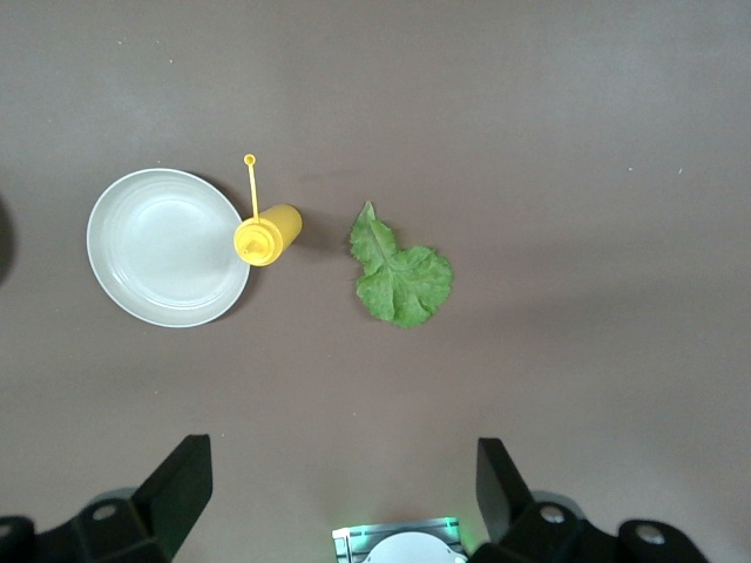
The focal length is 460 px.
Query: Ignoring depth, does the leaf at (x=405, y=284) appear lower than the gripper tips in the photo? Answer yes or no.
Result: No.
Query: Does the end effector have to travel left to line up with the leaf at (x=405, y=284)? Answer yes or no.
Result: No
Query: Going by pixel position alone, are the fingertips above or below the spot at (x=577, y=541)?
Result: The fingertips appear above the spot at (x=577, y=541) in the photo.
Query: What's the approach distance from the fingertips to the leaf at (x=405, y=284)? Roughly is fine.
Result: Looks like 42 centimeters.
